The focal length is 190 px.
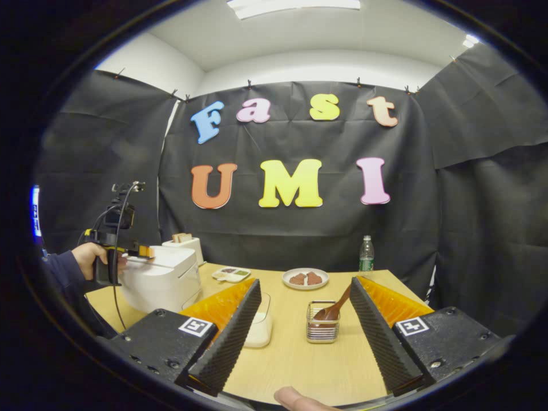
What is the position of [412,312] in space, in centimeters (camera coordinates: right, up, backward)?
(7.6, -7.1, -6.4)

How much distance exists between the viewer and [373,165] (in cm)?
86.9

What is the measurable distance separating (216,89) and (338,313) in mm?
1636

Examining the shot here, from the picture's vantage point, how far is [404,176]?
2.690 feet

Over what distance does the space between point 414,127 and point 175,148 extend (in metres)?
1.59

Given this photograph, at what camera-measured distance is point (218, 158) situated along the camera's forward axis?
3.497 feet

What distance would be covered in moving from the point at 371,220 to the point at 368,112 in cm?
76.4

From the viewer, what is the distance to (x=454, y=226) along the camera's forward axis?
0.59 meters

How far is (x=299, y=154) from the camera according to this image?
1.00 metres

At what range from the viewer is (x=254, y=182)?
103.0 cm

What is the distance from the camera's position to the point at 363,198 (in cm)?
87.5

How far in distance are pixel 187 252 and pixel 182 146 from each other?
905 millimetres

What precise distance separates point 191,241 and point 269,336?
67.0 cm

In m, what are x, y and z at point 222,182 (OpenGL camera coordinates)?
(-0.308, 0.150, -1.049)

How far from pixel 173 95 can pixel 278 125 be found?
3.152 feet

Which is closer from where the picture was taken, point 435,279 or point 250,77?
point 435,279

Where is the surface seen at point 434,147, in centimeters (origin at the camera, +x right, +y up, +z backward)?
(93.5, 41.4, -72.2)

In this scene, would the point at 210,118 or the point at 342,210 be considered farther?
the point at 210,118

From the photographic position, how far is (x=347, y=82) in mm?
920

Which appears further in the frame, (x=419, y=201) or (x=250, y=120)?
(x=250, y=120)

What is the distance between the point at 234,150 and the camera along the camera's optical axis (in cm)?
105.9
